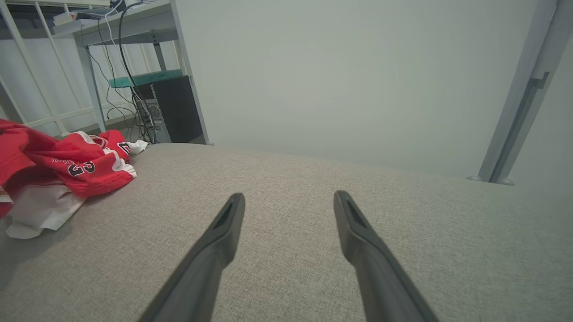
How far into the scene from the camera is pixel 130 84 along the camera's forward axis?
1.14m

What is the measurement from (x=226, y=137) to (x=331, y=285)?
77.6cm

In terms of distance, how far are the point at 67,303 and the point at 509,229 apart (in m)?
0.44

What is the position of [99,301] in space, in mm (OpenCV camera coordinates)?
(-169, 110, 194)

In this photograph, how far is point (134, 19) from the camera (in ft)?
2.76

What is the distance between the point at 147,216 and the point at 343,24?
0.58m

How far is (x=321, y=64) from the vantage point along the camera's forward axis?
59.0 centimetres

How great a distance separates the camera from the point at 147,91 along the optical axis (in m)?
1.27

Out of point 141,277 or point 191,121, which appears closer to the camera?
point 141,277

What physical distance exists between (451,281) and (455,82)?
494mm

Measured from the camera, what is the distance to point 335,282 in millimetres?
186

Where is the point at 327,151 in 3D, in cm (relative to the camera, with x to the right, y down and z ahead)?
(12.9, -9.0, 70.1)

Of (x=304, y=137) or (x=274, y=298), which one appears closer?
(x=274, y=298)

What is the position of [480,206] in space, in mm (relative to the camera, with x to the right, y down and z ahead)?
(236, 33, 262)

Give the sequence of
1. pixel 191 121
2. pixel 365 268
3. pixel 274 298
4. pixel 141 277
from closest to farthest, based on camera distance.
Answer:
pixel 365 268
pixel 274 298
pixel 141 277
pixel 191 121

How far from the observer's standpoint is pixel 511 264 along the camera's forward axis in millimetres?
190

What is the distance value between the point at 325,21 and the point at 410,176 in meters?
0.45

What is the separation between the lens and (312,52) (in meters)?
0.59

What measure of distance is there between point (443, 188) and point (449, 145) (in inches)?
12.85

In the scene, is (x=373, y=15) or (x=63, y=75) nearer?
(x=373, y=15)

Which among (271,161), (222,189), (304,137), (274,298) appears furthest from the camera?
(304,137)

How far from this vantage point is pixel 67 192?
315 millimetres

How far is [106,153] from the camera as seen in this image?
38.9 cm
